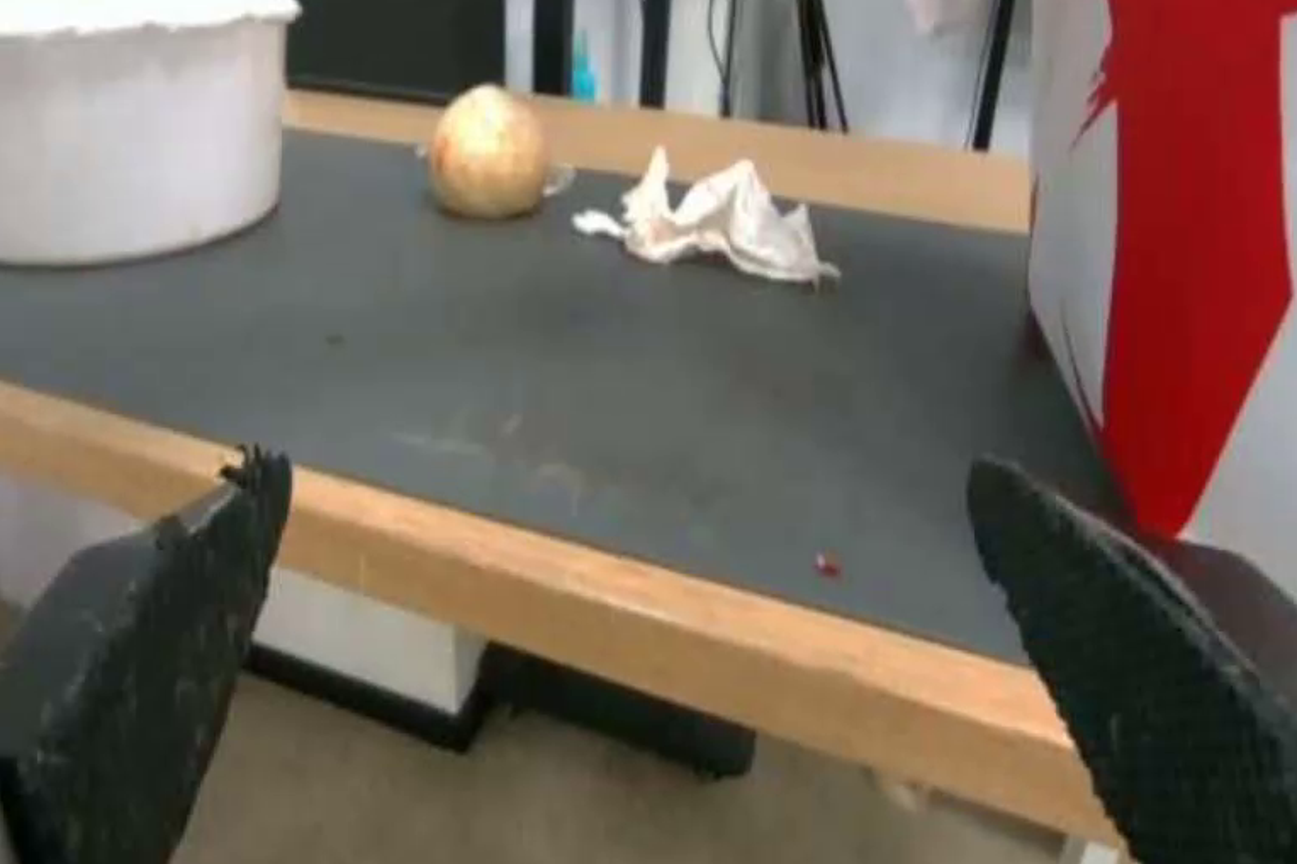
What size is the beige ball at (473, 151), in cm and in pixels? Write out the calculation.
True span ≈ 7.4 cm
Edge pixels: (428, 151), (545, 151)
Span in the image = 545 − 428 = 117 px
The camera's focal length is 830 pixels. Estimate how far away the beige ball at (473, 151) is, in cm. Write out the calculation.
Distance = focal length × true span ÷ span in the image = 830 × 7.4 ÷ 117 = 52.5 cm
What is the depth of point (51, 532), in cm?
142.7
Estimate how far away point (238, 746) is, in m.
1.241
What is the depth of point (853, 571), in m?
0.281
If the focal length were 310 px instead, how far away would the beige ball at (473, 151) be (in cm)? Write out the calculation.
Distance = focal length × true span ÷ span in the image = 310 × 7.4 ÷ 117 = 19.6 cm
